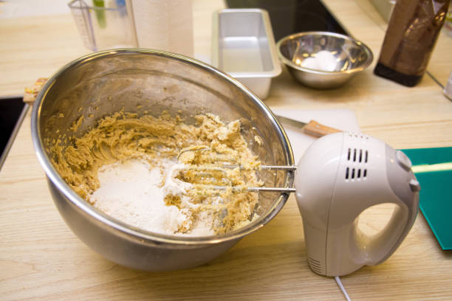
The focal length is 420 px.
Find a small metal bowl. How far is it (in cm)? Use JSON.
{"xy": [317, 43], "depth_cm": 73.2}
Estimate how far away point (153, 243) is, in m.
0.345
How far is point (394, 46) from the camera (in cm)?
65.2
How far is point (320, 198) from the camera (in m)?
0.369
